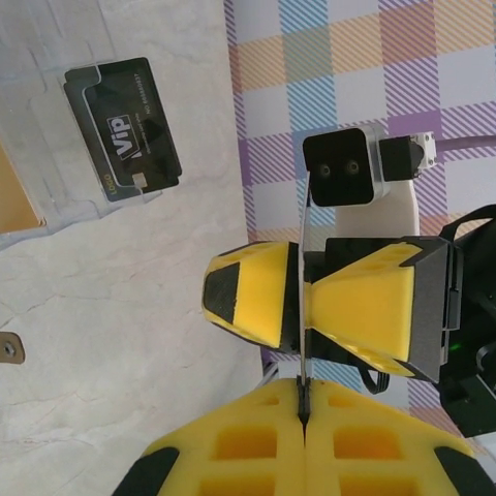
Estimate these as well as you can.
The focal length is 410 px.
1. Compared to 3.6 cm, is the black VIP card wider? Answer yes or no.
Yes
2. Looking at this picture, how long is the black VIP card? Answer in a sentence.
It comes to about 8.9 cm.
